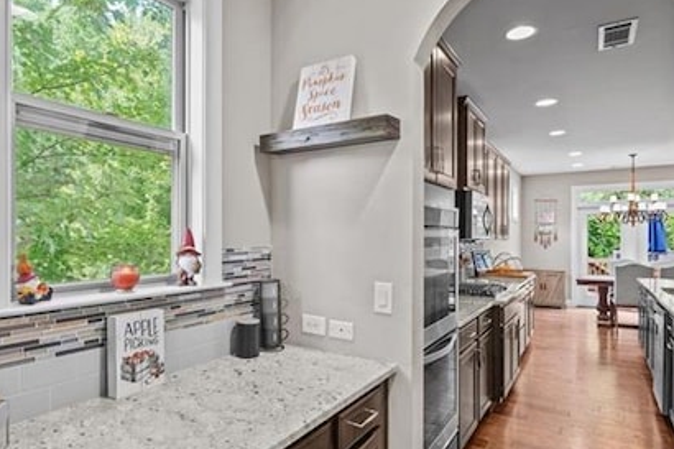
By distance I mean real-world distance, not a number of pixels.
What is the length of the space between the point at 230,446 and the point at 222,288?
85 cm

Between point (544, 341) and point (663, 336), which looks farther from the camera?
point (544, 341)

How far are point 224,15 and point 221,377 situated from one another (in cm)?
153

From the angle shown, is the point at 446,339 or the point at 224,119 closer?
the point at 224,119

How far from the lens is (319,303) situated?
1981mm

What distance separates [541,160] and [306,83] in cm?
691

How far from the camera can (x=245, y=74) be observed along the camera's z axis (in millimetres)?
2013

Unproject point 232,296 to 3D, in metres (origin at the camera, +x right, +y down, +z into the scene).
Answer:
(-0.47, 0.32, 1.90)

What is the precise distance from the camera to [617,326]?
23.1ft

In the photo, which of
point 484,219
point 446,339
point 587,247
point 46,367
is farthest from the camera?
point 587,247

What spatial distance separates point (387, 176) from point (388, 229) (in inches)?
8.5

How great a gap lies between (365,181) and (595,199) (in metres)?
9.00

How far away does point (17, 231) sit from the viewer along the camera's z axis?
4.22ft

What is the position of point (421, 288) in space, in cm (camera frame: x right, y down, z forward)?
(35, 27, 183)

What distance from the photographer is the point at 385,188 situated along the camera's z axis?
1815 millimetres

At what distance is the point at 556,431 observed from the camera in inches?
128

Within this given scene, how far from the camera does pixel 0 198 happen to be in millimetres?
1149

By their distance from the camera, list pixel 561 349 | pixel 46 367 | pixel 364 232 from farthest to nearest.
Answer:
pixel 561 349, pixel 364 232, pixel 46 367

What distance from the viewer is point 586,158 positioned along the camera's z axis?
25.2 feet

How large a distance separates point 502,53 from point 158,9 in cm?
245

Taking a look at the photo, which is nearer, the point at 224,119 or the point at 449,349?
the point at 224,119

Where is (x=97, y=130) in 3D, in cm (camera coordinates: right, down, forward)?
(-86, -33, 150)

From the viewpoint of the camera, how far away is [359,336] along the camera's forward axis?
1.87 metres
